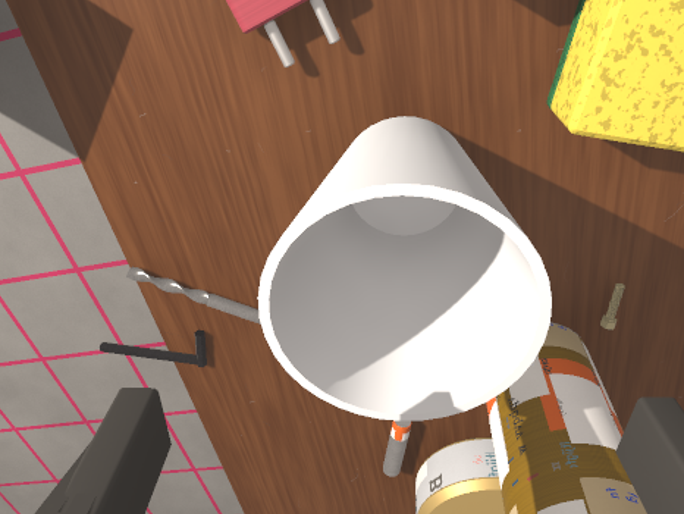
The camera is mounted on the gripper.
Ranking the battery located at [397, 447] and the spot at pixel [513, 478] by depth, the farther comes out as the battery located at [397, 447].
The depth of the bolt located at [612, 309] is 23.8 centimetres.
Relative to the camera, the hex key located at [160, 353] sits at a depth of 28.4 centimetres.
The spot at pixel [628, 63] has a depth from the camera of 15.8 centimetres.
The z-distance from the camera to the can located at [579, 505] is 16.4 centimetres.
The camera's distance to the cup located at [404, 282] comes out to 20.6 centimetres.
